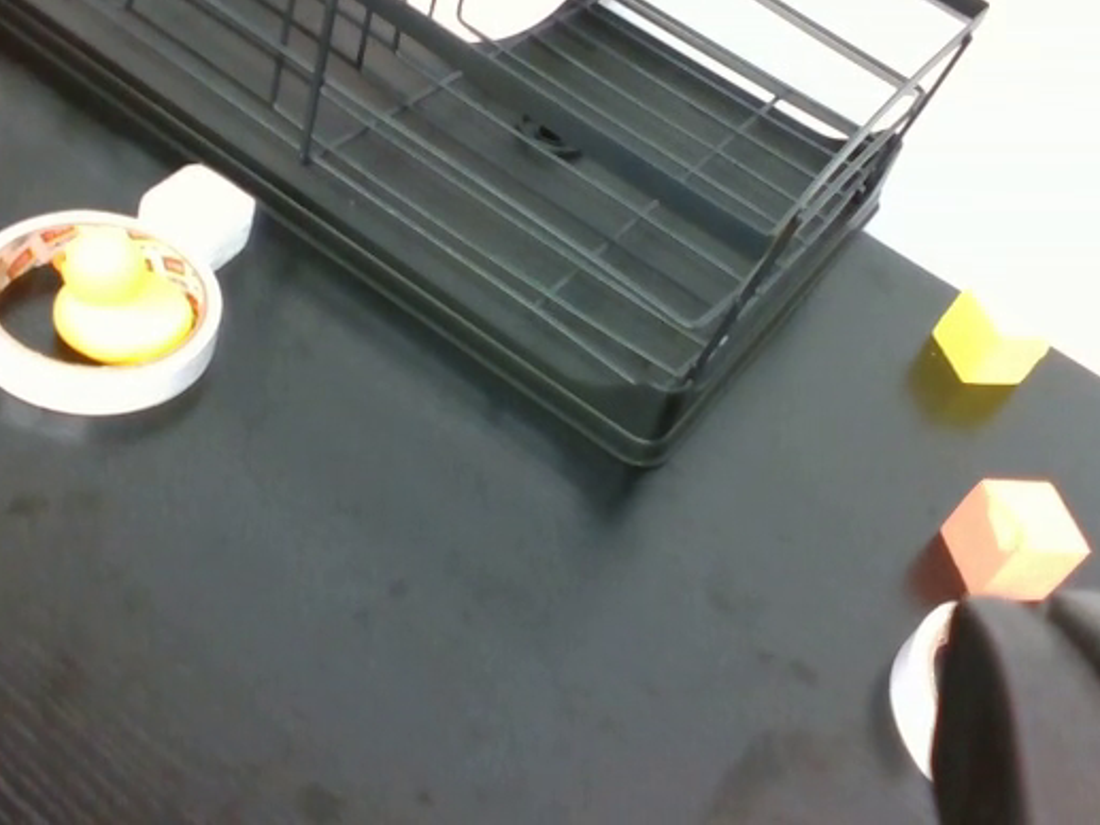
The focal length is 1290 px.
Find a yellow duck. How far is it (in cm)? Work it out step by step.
Pixel: (120, 313)
Opposite edges: (63, 254), (160, 355)
Apparent span = √((160 - 63)² + (355 - 254)²) = 140 px
Physical span ≈ 5.3 cm
Depth = focal length × physical span / apparent span = 1290 × 5.3 / 140 = 48.8 cm
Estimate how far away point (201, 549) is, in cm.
46.4
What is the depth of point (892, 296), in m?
0.707
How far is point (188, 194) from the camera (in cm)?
54.9
